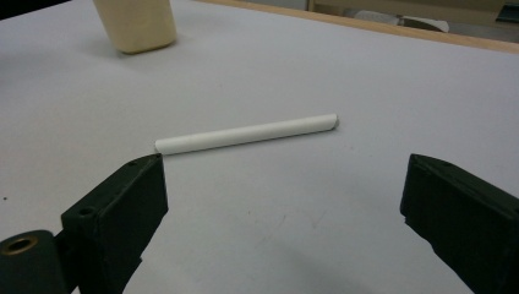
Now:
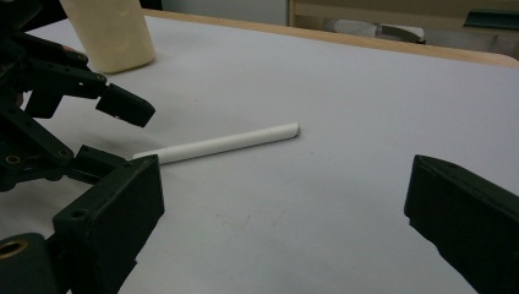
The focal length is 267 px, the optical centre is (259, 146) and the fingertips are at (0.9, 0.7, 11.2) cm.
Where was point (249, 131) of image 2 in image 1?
[282, 121]
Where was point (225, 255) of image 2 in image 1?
[259, 258]
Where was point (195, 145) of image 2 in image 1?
[222, 133]
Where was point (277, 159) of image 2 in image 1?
[313, 153]
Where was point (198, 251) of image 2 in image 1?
[229, 253]
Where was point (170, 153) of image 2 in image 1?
[195, 141]
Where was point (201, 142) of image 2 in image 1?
[229, 131]
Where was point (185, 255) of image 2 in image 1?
[214, 256]
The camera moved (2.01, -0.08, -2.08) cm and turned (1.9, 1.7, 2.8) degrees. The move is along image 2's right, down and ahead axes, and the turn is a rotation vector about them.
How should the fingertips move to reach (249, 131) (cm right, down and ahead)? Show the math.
In image 1: (282, 121)
Lens distortion: small
With the camera's turn undone = (282, 121) rotated by (-1.9, -1.7, -2.8) degrees = (273, 129)
Shift in x = 273 − 249 = 24 px
Pixels from centre = 273 − 259 = 14 px
Depth = (focal length × move right − pixels from centre × move ahead) / shift = (267 × 2.01 − 14 × (-2.08)) / 24 = (536.67 − (-29.12)) / 24 = 565.79 / 24 = 23.6 cm
Right of the camera = (x − centre x) × depth / focal length = (249 − 259) × 23.6 / 267 = -0.9 cm
Down from the camera = (y − centre y) × depth / focal length = (131 − 146) × 23.6 / 267 = -1.3 cm
From the fingertips = (right, down, depth) − fingertips = (-0.9, -1.3, 23.6) − (0.9, 0.7, 11.2) = (-1.8, -2.0, 12.4) cm
Between the fingers? no
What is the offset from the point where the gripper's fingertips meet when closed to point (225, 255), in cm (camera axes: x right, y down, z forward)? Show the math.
In image 1: (259, 258)
Lens distortion: small
With the camera's turn undone = (259, 258) rotated by (-1.9, -1.7, -2.8) degrees = (257, 269)
Shift in x = 257 − 225 = 32 px
Pixels from centre = 257 − 259 = -2 px
Depth = (focal length × move right − pixels from centre × move ahead) / shift = (267 × 2.01 − (-2) × (-2.08)) / 32 = (536.67 − 4.16) / 32 = 532.51 / 32 = 16.6 cm
Right of the camera = (x − centre x) × depth / focal length = (225 − 259) × 16.6 / 267 = -2.1 cm
Down from the camera = (y − centre y) × depth / focal length = (255 − 146) × 16.6 / 267 = 6.8 cm
From the fingertips = (right, down, depth) − fingertips = (-2.1, 6.8, 16.6) − (0.9, 0.7, 11.2) = (-3.0, 6.1, 5.4) cm
Between the fingers? no
